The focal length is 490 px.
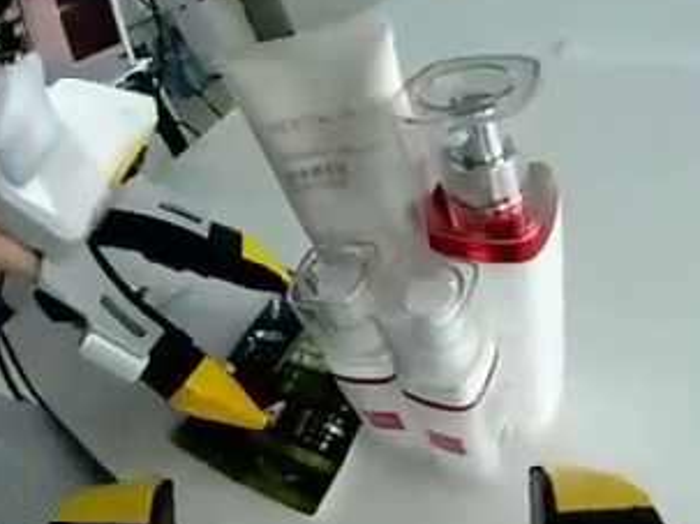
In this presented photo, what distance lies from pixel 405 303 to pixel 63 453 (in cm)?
31.0

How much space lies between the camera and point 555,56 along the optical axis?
0.483 metres

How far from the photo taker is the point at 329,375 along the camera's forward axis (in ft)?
0.890

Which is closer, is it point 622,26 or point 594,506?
point 594,506

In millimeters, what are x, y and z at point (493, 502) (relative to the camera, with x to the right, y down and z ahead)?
(63, 106, 190)

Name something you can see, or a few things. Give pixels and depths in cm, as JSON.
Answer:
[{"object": "red-collared pump bottle", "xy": [493, 243], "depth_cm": 13.2}, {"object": "packet", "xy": [287, 444], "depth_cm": 24.6}, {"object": "tube", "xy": [324, 137], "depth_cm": 14.5}]

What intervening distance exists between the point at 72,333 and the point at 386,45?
1.341 ft

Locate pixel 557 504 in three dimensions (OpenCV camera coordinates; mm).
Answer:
(42, 49, 83)

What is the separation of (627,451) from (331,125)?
0.186m

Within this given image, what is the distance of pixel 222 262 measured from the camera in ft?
0.893

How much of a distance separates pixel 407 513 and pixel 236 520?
0.089 metres

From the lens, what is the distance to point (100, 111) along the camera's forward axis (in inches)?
7.18

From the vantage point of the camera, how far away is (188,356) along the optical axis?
8.58 inches

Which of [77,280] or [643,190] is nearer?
[77,280]

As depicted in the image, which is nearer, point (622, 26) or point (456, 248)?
point (456, 248)

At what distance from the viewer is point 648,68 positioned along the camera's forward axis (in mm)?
408

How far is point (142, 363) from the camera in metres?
0.206

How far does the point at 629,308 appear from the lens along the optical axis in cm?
23.5
